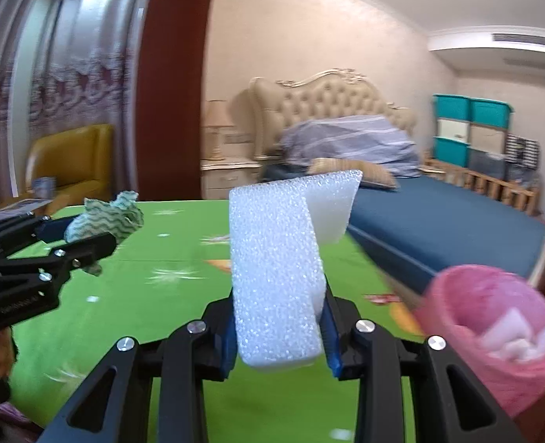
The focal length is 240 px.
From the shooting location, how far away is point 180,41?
68.8 centimetres

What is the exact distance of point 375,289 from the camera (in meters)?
0.30

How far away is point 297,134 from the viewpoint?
1.74 meters

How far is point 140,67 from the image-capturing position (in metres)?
0.68

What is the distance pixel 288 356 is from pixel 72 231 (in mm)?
179

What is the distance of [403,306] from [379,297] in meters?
0.04

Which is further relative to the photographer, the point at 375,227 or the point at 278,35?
the point at 278,35

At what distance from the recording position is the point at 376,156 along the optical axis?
178.6cm

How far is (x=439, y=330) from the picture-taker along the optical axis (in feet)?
0.63

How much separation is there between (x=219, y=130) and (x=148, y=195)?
1295 mm

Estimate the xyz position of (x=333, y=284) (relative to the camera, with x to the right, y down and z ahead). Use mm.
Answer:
(81, 84, 309)

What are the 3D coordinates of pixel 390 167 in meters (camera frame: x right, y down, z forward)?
(0.974, -0.453, 1.809)

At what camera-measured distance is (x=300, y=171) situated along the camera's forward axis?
169.3cm

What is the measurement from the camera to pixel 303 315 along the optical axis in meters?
0.08

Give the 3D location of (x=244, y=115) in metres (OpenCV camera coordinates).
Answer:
(-0.257, -0.939, 1.998)

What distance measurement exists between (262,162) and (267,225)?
2074 millimetres

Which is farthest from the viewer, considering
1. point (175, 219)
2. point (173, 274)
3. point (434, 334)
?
point (175, 219)

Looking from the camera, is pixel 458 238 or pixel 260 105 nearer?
pixel 458 238

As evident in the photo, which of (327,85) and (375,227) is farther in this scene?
(327,85)

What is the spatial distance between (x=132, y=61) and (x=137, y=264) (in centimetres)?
187.8

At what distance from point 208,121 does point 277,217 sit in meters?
1.93

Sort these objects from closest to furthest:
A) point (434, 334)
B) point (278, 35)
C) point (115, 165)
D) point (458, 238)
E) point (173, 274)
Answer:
1. point (434, 334)
2. point (173, 274)
3. point (458, 238)
4. point (115, 165)
5. point (278, 35)

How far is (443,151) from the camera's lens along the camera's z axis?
266.0 cm
